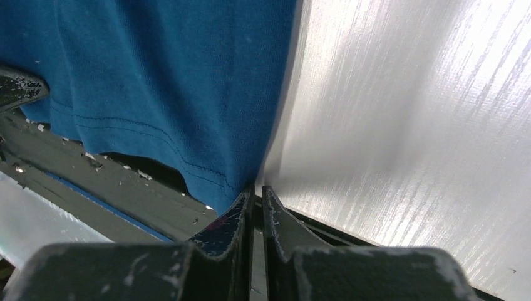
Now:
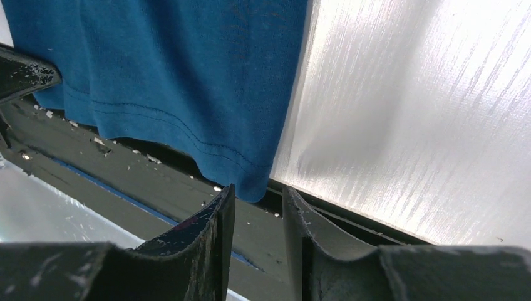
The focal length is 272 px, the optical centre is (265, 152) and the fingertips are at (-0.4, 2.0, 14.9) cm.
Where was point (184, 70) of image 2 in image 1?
[169, 86]
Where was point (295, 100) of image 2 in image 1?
[282, 119]
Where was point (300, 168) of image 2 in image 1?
[293, 188]
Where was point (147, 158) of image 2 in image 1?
[138, 174]
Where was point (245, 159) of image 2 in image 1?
[227, 183]
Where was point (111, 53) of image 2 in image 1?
[92, 66]
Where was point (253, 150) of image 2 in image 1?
[234, 173]
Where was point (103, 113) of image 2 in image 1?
[87, 127]
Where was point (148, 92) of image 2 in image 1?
[133, 106]
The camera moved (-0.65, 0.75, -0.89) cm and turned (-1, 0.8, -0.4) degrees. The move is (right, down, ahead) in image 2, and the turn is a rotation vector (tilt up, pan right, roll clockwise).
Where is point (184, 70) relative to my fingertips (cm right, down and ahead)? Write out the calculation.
Same point in image 1: (169, 86)
Lens distortion: small
Corrected for the turn = (169, 86) rotated by (1, -0.8, 0.4) degrees = (165, 80)
Parallax in x = 165 − 184 = -19 px
Pixels from centre = 165 − 265 = -100 px
Depth = (focal length × move right − pixels from centre × move ahead) / parallax = (272 × (-0.65) − (-100) × (-0.89)) / (-19) = (-176.8 − 89) / (-19) = -265.8 / (-19) = 14.0 cm
Right of the camera = (x − centre x) × depth / focal length = (184 − 265) × 14.0 / 272 = -4.2 cm
Down from the camera = (y − centre y) × depth / focal length = (70 − 152) × 14.0 / 272 = -4.2 cm
Offset = (right, down, depth) − fingertips = (-4.2, -4.2, 14.0) − (-0.4, 2.0, 14.9) = (-3.8, -6.2, -0.9) cm
Between the fingers? no
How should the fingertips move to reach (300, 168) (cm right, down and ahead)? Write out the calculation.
Same point in image 1: (293, 188)
Lens distortion: small
Corrected for the turn = (293, 188) rotated by (1, -0.8, 0.4) degrees = (289, 183)
Parallax in y = 183 − 168 = 15 px
Pixels from centre = 183 − 152 = 31 px
Depth = (focal length × move down − pixels from centre × move ahead) / parallax = (272 × 0.75 − 31 × (-0.89)) / 15 = (204 − (-27.59)) / 15 = 231.59 / 15 = 15.4 cm
Right of the camera = (x − centre x) × depth / focal length = (300 − 265) × 15.4 / 272 = 2.0 cm
Down from the camera = (y − centre y) × depth / focal length = (168 − 152) × 15.4 / 272 = 0.9 cm
Offset = (right, down, depth) − fingertips = (2.0, 0.9, 15.4) − (-0.4, 2.0, 14.9) = (2.4, -1.1, 0.5) cm
Between the fingers? maybe
